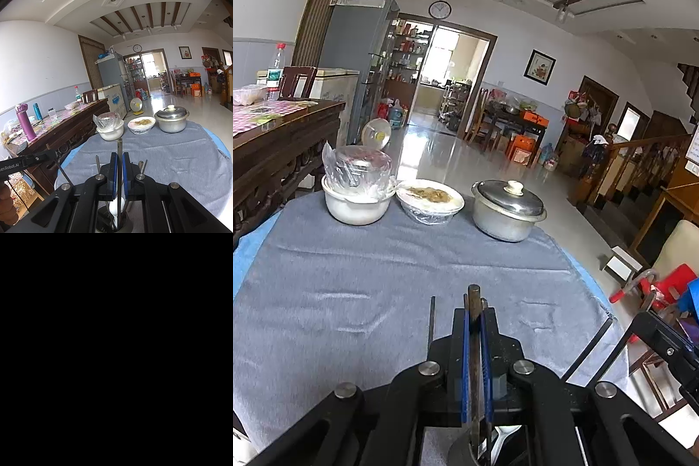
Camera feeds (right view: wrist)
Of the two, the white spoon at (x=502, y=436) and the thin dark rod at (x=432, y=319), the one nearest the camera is the white spoon.
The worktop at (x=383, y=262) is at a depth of 505 mm.
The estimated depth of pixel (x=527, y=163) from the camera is 4270 mm.
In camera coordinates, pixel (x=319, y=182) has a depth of 930 mm.
